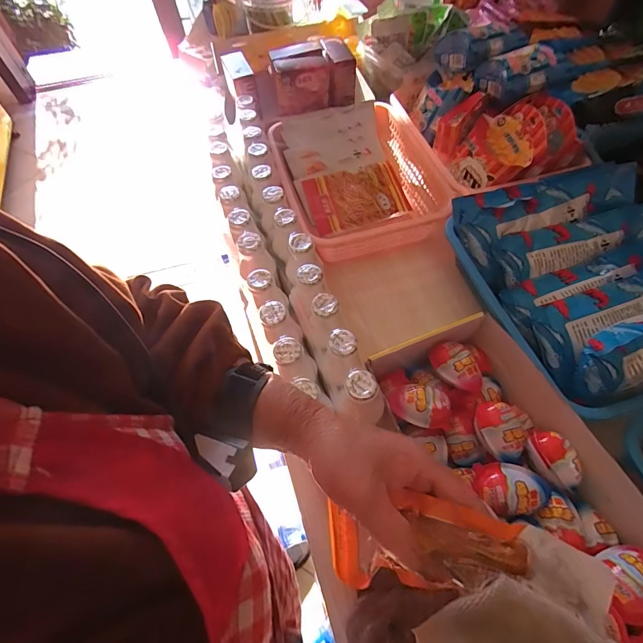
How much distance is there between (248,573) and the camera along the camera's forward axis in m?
0.23

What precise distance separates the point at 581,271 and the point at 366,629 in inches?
19.25

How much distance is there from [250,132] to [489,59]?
0.43 m

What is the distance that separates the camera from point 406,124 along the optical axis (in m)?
0.69

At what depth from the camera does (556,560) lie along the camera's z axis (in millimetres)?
231

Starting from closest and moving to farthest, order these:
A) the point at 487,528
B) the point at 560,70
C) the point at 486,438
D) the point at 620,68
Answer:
the point at 487,528
the point at 486,438
the point at 560,70
the point at 620,68

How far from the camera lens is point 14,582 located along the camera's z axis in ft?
0.45

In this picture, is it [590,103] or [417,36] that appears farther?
[417,36]

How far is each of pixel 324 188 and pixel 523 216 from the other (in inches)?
12.98

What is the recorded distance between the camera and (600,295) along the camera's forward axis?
0.47 m

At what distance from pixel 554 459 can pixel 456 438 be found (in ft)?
0.32

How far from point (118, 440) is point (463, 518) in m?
0.23

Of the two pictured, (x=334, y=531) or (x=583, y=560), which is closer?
(x=583, y=560)

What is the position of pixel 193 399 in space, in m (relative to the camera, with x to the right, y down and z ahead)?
(-0.099, 0.060, 0.292)

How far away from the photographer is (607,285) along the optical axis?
0.48 meters

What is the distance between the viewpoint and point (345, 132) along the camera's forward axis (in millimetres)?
718

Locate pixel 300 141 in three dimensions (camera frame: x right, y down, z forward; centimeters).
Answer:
(-3.9, -33.7, 70.9)

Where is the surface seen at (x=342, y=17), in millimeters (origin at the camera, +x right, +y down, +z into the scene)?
(51, -723, 902)

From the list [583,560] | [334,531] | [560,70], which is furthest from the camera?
[560,70]

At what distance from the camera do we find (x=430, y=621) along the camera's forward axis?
242 mm

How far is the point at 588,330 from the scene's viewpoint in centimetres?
45.4

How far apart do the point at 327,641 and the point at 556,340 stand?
0.81 meters

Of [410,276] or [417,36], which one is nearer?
[410,276]
